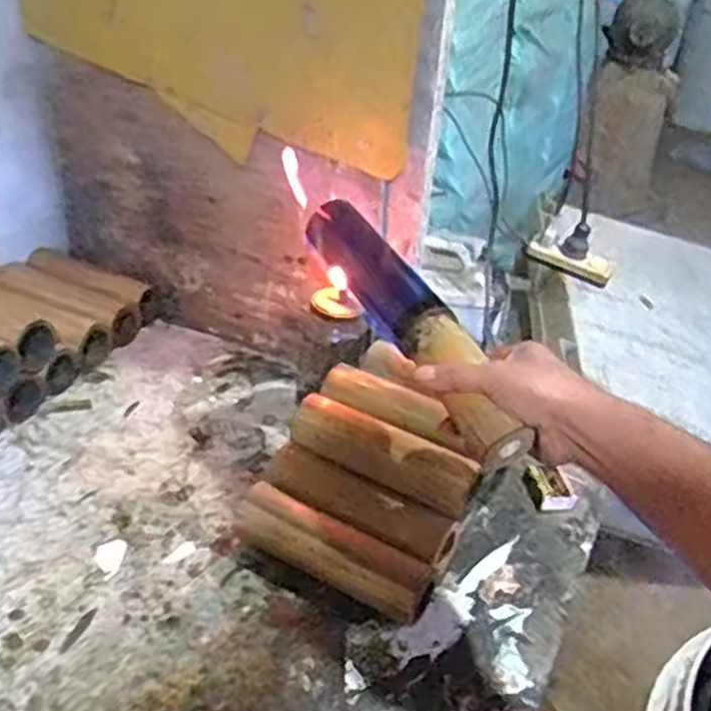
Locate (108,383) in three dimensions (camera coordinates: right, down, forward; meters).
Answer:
(-0.274, 0.032, 0.878)

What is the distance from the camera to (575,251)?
0.997 meters

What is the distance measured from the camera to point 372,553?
0.645m

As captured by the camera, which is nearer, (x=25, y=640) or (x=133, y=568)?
(x=25, y=640)

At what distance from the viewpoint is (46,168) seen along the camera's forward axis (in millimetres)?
961

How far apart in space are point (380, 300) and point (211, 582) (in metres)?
0.277

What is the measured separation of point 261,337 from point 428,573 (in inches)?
16.13

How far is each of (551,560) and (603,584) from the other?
529 mm

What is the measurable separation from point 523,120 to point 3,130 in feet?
3.100

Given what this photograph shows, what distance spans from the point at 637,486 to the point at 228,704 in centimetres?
32.6

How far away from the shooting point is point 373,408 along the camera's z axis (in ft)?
2.480

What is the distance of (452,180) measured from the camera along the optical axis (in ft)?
4.251

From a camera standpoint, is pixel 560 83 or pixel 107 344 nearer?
pixel 107 344

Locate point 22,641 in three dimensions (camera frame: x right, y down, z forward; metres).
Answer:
(-0.254, 0.218, 0.599)

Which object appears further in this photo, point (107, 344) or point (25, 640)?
point (107, 344)

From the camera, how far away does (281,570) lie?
673 millimetres

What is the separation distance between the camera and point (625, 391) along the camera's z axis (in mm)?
1162

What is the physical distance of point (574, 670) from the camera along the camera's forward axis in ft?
3.679

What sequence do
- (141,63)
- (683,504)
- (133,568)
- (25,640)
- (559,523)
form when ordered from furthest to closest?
(141,63)
(559,523)
(133,568)
(25,640)
(683,504)

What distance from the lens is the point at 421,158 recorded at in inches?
30.28

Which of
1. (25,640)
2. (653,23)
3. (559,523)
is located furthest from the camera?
(653,23)

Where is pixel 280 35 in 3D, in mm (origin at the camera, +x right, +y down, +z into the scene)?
(-71, -302, 757)

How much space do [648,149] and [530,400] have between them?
153.3 centimetres
